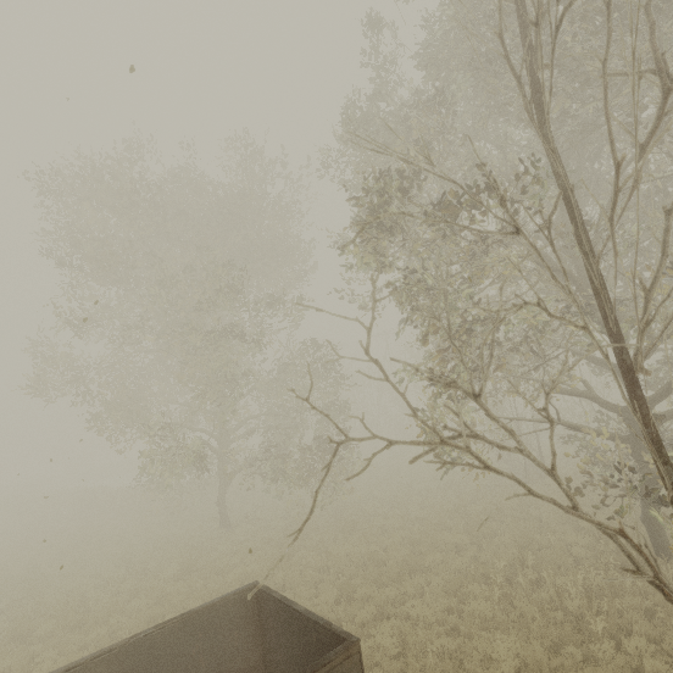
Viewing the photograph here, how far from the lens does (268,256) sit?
1986 centimetres

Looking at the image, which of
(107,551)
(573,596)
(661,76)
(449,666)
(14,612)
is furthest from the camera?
(107,551)

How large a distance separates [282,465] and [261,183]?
1256cm

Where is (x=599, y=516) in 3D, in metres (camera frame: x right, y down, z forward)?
(8.55, 5.89, 13.13)

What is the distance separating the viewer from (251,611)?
6.74 m

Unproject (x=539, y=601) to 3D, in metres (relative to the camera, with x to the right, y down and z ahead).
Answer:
(4.72, 6.21, 9.29)

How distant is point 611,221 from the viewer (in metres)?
3.84

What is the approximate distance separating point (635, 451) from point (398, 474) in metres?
15.1

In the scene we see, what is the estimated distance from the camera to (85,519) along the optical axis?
24.3 meters

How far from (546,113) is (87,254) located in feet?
48.1

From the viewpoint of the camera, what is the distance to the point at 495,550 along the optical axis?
12.5 metres

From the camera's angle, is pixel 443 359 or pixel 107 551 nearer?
pixel 443 359

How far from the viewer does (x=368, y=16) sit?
10.8m

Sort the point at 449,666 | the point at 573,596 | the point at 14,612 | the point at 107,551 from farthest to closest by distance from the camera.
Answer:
1. the point at 107,551
2. the point at 14,612
3. the point at 573,596
4. the point at 449,666

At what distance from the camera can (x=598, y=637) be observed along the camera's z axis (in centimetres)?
774

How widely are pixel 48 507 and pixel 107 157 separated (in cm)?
2542

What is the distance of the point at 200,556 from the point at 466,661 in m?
11.1

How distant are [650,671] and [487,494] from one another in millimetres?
10852

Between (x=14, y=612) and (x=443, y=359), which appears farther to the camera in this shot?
(x=14, y=612)

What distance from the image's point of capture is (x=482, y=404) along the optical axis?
4551 millimetres

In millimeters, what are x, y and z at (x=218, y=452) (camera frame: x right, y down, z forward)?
(-5620, 5520, 18158)

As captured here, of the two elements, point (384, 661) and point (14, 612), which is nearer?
point (384, 661)

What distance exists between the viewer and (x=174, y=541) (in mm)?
16951
